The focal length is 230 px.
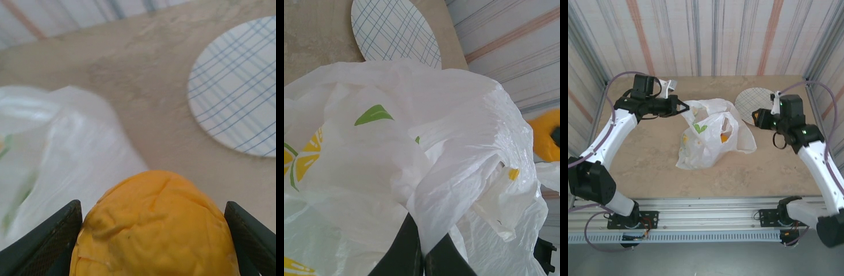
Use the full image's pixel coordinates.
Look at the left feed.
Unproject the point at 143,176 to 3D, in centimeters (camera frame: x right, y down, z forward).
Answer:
(0.2, 1.6, 9.5)

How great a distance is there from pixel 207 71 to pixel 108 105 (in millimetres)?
205

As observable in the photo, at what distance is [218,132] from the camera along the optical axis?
1.121 feet

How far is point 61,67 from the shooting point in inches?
23.14

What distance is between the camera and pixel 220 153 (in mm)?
338

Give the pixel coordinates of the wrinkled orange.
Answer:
[155,227]

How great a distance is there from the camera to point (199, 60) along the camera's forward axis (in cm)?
40.5

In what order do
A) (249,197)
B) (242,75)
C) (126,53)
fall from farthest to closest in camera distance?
(126,53) → (242,75) → (249,197)

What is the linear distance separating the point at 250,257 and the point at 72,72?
22.19 inches

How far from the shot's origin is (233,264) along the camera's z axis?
0.078 meters

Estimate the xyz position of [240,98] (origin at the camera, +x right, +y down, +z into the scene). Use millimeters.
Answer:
(164, -64, 352)

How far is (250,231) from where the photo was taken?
0.233ft

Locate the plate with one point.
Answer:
(267,86)

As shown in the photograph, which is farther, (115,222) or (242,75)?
(242,75)

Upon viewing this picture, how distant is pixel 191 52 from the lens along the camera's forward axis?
17.04 inches

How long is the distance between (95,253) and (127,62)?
18.32 inches

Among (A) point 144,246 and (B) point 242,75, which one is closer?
(A) point 144,246

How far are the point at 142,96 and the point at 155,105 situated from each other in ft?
0.126

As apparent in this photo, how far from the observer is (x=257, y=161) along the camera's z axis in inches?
12.25
